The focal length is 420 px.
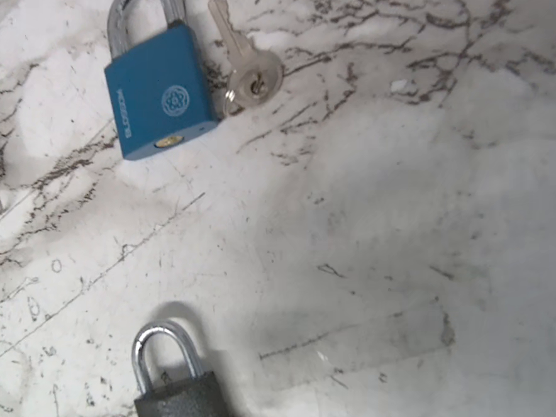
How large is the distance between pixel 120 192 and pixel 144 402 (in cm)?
7.5

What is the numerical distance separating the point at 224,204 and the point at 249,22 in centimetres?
6.1

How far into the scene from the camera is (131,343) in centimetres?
15.7

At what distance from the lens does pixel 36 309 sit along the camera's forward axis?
0.168 m

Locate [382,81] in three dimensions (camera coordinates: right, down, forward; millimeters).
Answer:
(30, -37, 140)

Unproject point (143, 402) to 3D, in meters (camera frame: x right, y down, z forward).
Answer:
(-0.048, 0.064, 0.143)

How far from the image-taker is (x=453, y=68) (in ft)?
0.445

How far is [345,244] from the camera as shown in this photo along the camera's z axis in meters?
0.141

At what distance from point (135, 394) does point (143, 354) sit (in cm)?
2.1

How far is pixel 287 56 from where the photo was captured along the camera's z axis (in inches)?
5.78

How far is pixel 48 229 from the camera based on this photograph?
0.168 metres

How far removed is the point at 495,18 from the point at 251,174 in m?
0.080

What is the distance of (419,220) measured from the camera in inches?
5.37

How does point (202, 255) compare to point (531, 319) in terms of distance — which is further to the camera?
point (202, 255)

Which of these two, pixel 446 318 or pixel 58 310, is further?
pixel 58 310

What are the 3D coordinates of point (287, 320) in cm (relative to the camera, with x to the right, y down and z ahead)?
(0.2, 3.5, 14.4)

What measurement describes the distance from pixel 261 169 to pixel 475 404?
0.291ft

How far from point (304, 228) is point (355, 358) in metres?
0.041

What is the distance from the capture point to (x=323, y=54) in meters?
0.144

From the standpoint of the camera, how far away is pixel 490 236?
0.132 metres

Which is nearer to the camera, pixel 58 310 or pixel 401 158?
pixel 401 158
